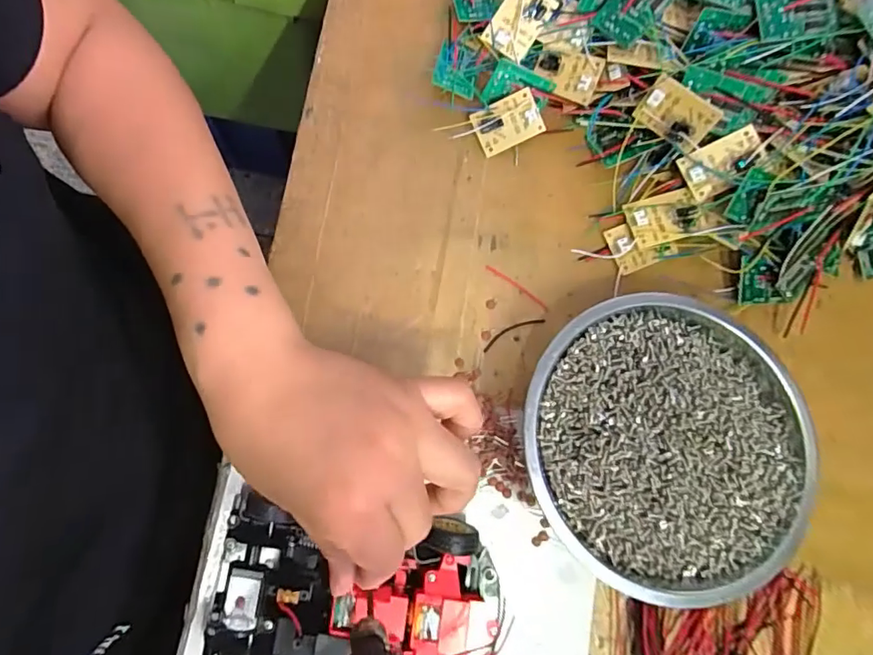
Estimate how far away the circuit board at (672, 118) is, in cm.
30.0
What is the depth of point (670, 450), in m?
0.259
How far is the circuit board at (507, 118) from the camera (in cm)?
33.2
